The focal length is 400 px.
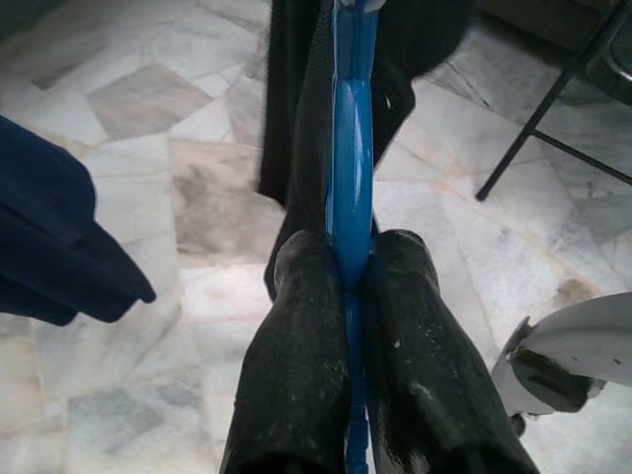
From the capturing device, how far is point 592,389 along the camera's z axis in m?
0.402

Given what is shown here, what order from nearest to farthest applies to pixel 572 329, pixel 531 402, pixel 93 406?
pixel 572 329 < pixel 531 402 < pixel 93 406

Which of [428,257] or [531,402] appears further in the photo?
[531,402]

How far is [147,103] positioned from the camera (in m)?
1.069

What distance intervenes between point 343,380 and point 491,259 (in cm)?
90.0

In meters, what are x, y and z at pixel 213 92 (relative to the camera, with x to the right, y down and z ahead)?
(-0.286, -0.403, 1.080)

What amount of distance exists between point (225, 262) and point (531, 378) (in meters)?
0.635

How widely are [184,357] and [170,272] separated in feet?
0.628

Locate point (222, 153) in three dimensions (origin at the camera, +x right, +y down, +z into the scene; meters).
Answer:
(-0.241, -0.217, 0.997)

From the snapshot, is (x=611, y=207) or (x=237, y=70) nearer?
(x=611, y=207)

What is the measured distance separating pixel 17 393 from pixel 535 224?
1.148m

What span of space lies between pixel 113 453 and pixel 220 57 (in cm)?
100.4

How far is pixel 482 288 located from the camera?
2.788ft

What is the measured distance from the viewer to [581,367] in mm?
373

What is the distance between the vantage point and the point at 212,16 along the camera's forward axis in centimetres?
120.3

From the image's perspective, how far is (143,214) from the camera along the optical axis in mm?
932

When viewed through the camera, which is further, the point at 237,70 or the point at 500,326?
the point at 237,70

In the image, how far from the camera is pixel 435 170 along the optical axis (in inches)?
37.98

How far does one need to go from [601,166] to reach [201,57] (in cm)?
103.2

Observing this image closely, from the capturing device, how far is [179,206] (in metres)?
0.939

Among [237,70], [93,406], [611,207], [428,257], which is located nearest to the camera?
[428,257]

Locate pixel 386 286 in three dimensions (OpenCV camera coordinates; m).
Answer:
(0.013, 0.009, 0.074)

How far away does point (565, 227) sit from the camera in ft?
2.999
